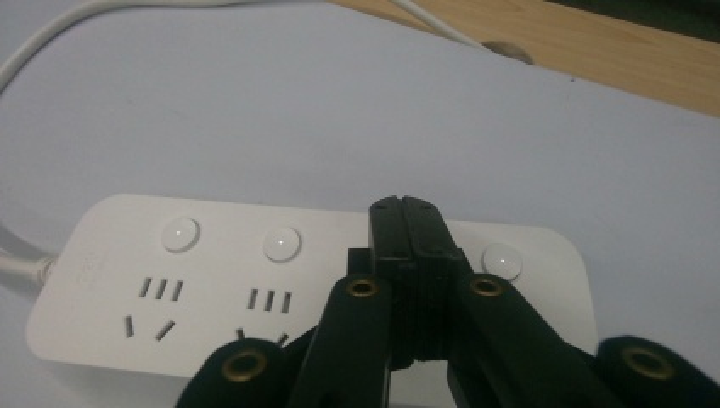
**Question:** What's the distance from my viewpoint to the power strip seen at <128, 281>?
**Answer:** ~139 mm

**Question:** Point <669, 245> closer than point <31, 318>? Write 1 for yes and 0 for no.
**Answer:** 0

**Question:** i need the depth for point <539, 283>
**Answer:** ~134 mm

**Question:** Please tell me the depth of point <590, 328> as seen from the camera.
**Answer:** ~126 mm

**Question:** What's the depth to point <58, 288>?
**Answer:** ~138 mm

